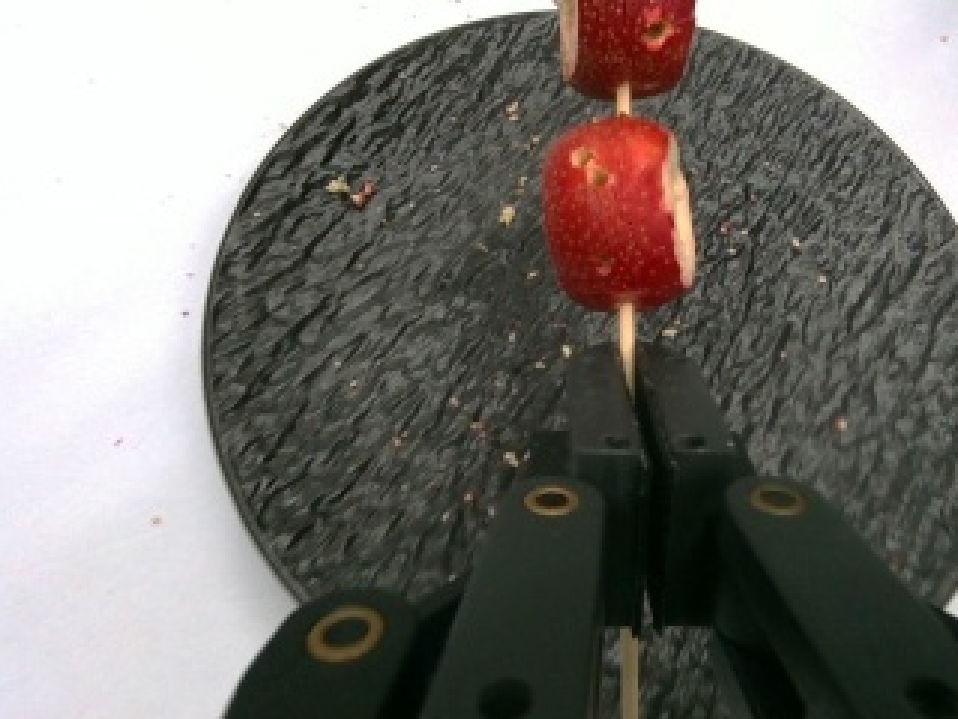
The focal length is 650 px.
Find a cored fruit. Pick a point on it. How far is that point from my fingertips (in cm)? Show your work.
Where the fingertips would meet: pixel (616, 403), depth ≈ 11.4 cm
Cored fruit: pixel (615, 187), depth ≈ 9.2 cm
Ahead = object depth - fingertip depth = 9.2 - 11.4 = -2.2 cm
Right of the fingertips ≈ -0.2 cm
Down from the fingertips ≈ -3.2 cm
Total distance = √(ahead² + right² + down²) = √((-2.2)² + (-0.2)² + (-3.2)²) = 3.9 cm
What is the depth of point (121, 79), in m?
0.21
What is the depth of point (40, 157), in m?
0.20
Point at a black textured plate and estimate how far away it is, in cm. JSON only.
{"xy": [399, 328], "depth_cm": 17.2}
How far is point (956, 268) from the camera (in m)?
0.19
